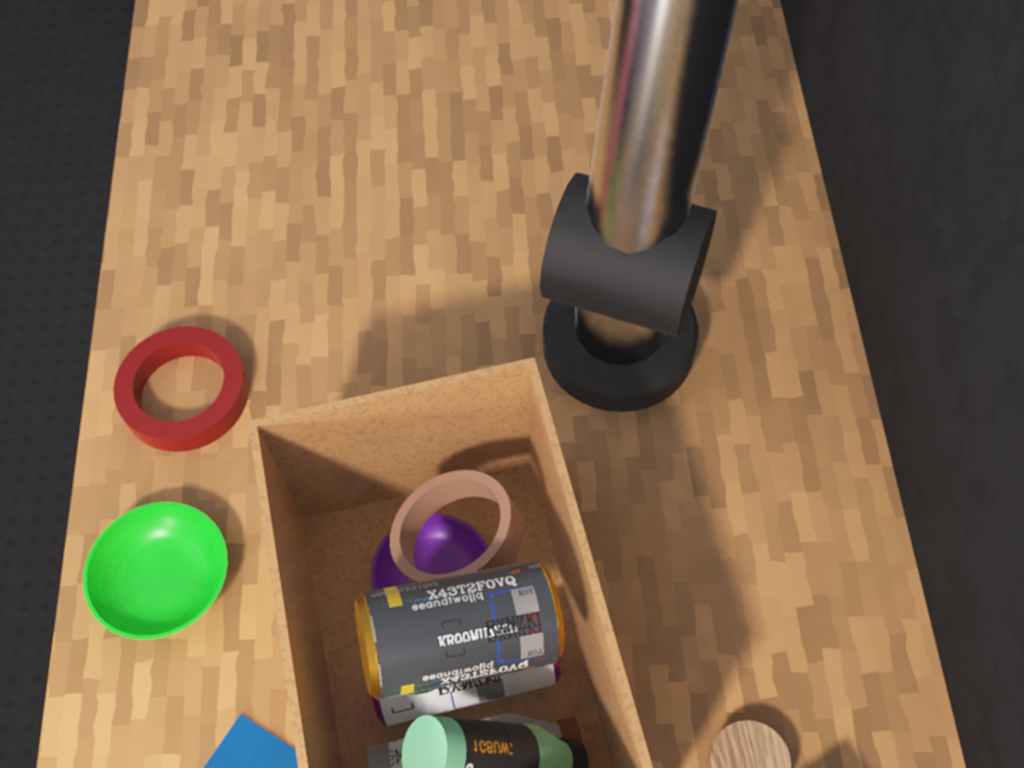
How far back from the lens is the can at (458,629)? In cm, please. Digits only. 70.1
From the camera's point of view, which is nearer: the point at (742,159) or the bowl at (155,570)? bowl at (155,570)
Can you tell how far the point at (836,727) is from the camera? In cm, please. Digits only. 84.4
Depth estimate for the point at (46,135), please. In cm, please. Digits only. 233.7
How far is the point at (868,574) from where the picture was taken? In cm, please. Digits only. 89.9
